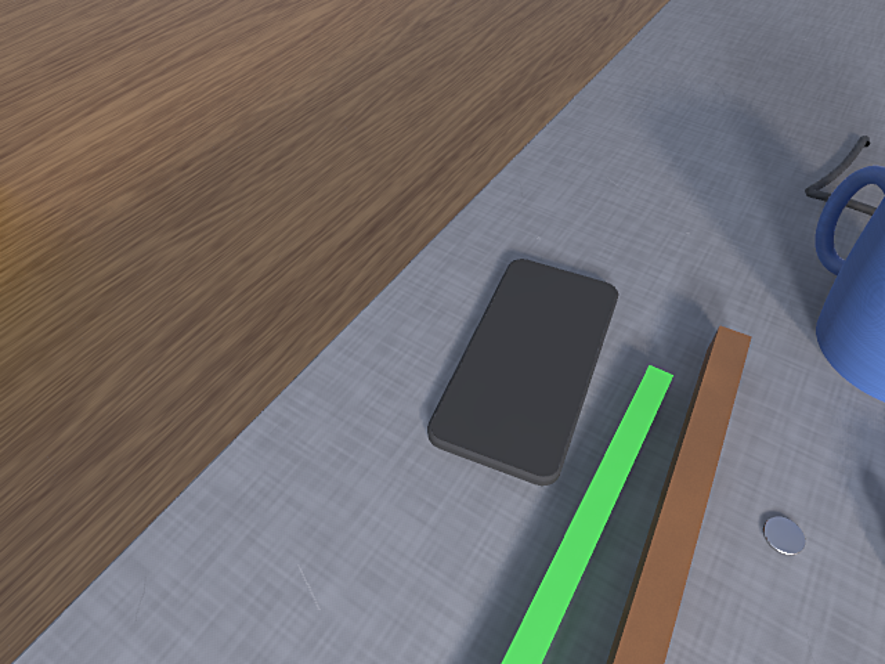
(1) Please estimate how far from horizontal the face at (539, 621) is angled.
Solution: 0 degrees
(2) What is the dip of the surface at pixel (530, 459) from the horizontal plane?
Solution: 0 degrees
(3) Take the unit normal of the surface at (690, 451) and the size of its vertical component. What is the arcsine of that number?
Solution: 90 degrees
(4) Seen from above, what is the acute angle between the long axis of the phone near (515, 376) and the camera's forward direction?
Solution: 22 degrees
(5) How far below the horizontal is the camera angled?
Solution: 50 degrees
